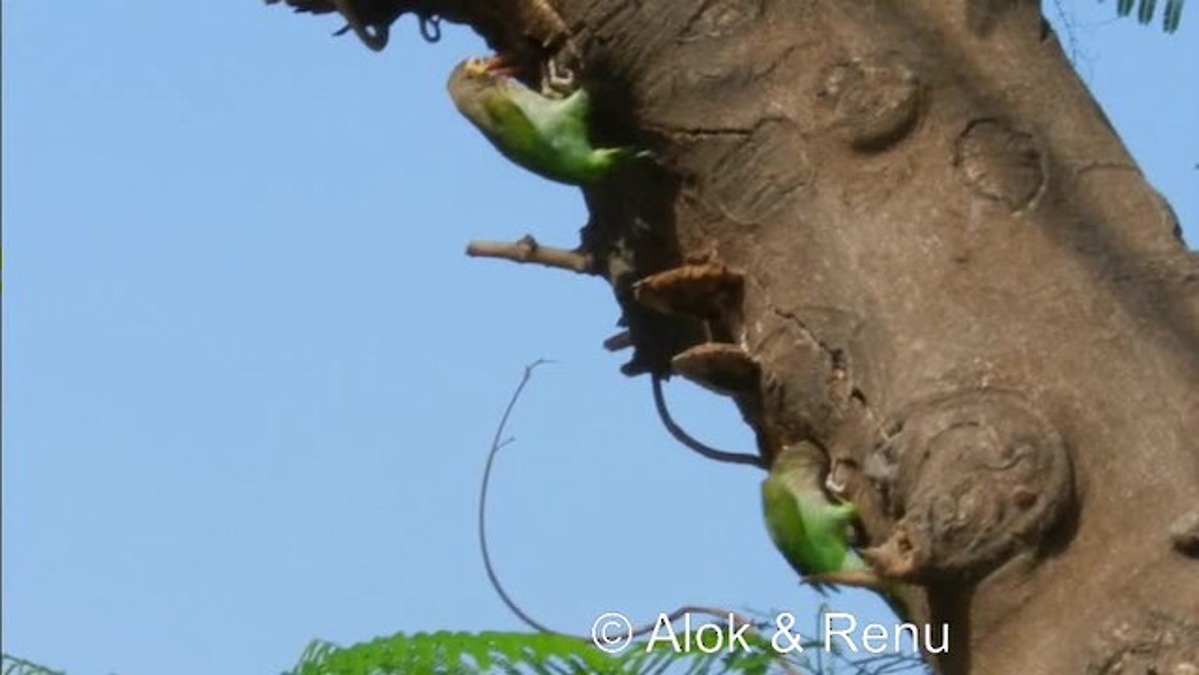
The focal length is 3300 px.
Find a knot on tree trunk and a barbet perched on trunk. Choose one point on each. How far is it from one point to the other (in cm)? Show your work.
Knot on tree trunk: pixel (967, 486), depth ≈ 306.3 cm
Barbet perched on trunk: pixel (534, 124), depth ≈ 354.3 cm
Gap in the image plane ≈ 55.1 cm
Depth gap = 354.3 − 306.3 = 48.0 cm
Straight-line distance = √(gap in the image plane² + depth gap²) = √(55.1² + 48.0²) = 73.1 cm
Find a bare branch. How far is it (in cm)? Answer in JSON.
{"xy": [532, 254], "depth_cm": 379.1}
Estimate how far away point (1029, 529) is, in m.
3.04
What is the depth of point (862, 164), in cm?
327.0
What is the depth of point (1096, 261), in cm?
315.4
